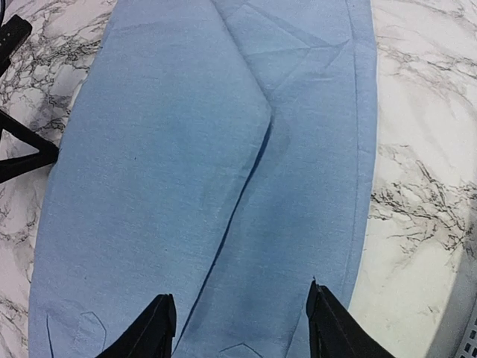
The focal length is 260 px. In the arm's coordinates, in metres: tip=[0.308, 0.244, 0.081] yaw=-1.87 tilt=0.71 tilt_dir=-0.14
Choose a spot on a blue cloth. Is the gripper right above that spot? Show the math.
Blue cloth: at (209, 184)
Spot straight below the gripper: (248, 281)
Gap right in the picture ≈ -0.024 m
Gap up in the picture ≈ 0.065 m
Picture right, in the arm's axes = (cos(yaw), sin(yaw)) = (cos(-1.87), sin(-1.87)) = (-0.295, -0.956)
Picture up, in the arm's axes = (-sin(yaw), cos(yaw)) = (0.956, -0.295)
Move = gap right × picture right + gap up × picture up = -0.024 × (-0.295, -0.956) + 0.065 × (0.956, -0.295) = (0.069, 0.004) m
New position = tip + move = (0.308, 0.244) + (0.069, 0.004) = (0.377, 0.248) m
Distance to move = √(0.069² + 0.004²) = 0.069 m
Lined up (within 0.02 m)? 0.069 ≥ 0.02, so no
